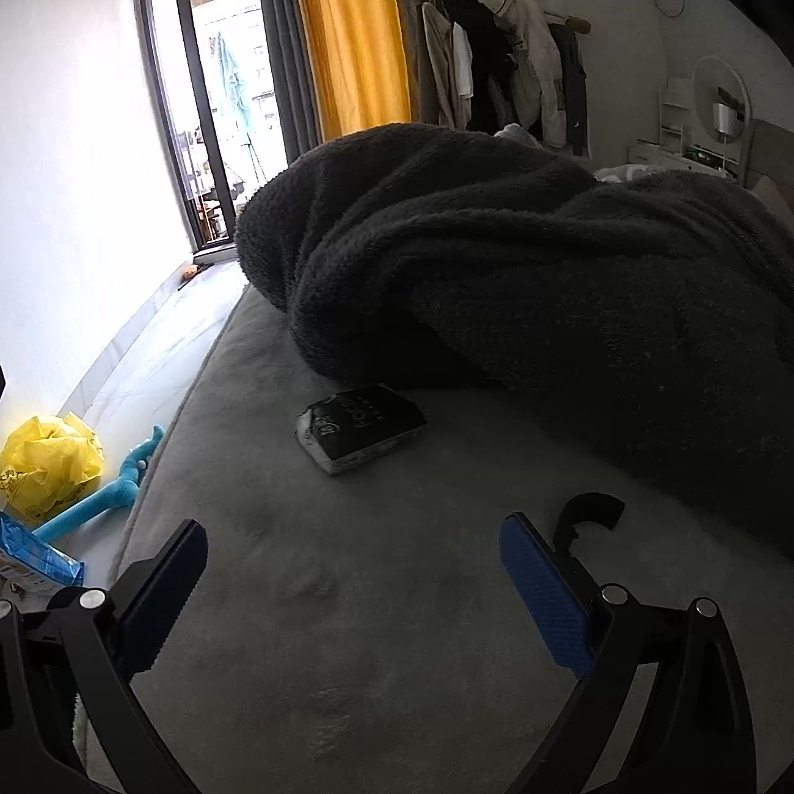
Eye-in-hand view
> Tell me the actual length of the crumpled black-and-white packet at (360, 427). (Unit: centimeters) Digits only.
7.6
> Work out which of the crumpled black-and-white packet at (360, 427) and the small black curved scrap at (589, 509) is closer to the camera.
small black curved scrap
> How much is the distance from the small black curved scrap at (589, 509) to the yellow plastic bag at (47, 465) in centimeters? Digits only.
108.7
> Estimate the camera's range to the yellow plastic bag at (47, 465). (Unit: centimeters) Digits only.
73.5
